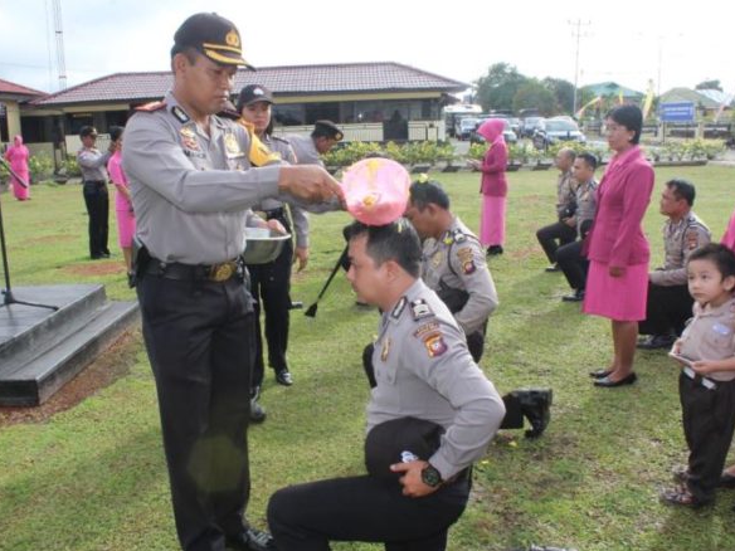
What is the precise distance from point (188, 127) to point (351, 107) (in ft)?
92.7

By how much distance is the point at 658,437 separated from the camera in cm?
413

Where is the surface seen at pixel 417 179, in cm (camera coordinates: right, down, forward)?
(26, -50, 348)

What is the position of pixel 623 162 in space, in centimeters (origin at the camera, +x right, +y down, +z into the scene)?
(176, -78, 465)

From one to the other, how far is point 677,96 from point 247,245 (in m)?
65.0

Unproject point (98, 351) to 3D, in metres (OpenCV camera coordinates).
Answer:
(-2.39, 0.68, 5.88)

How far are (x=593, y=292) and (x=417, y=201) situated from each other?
2.02 metres

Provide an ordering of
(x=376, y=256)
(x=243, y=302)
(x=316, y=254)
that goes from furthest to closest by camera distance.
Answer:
(x=316, y=254), (x=243, y=302), (x=376, y=256)

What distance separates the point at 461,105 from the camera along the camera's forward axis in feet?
207

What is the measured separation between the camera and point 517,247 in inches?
407

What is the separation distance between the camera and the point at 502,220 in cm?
969

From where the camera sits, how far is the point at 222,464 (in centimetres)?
302

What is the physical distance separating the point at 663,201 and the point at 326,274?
4.59 meters

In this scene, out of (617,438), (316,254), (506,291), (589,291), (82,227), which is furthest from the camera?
(82,227)

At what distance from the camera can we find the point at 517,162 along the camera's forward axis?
24.9m

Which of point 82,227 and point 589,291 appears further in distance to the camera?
point 82,227

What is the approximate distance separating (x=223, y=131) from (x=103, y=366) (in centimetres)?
345

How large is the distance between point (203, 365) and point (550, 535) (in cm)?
180

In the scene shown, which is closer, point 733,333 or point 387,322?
point 387,322

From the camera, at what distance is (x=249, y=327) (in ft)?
9.84

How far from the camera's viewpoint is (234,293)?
2878 millimetres

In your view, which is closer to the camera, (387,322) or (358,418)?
(387,322)

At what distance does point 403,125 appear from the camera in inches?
1184
